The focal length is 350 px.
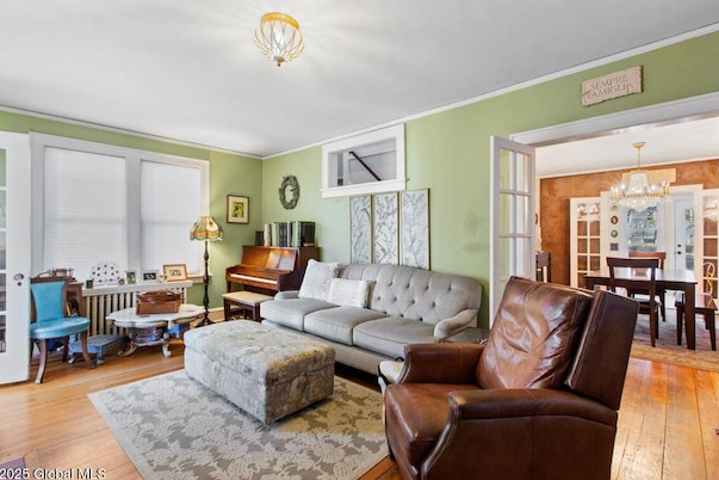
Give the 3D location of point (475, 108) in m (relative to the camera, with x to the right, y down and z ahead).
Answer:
(1.11, -1.26, 3.33)

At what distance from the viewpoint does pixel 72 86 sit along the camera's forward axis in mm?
3103

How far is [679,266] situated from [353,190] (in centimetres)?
570

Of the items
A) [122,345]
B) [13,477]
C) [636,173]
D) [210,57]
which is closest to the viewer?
[13,477]

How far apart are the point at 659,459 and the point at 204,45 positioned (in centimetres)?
381

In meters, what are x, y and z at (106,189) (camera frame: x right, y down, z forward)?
(-3.04, -0.61, 4.27)

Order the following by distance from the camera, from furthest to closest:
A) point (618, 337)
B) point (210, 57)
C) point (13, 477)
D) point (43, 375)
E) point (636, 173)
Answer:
point (636, 173) > point (43, 375) > point (210, 57) > point (13, 477) > point (618, 337)

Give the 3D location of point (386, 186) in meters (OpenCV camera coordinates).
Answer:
(0.32, -0.62, 4.09)

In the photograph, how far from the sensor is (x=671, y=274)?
4.32 metres

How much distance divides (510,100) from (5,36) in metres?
3.73

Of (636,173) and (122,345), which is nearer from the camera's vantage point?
(122,345)

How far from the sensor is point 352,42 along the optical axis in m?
2.37

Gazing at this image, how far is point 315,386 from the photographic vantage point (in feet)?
8.25

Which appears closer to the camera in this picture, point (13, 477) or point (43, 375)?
point (13, 477)

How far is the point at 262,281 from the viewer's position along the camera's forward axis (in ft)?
15.3

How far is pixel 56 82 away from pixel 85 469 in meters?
3.02

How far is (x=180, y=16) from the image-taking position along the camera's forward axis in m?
2.10

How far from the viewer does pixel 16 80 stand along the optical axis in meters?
3.00

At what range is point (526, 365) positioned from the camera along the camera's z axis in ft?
5.25

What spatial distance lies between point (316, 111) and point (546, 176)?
531 centimetres

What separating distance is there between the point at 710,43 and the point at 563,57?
2.68ft

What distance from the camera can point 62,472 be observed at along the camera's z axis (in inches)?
74.2
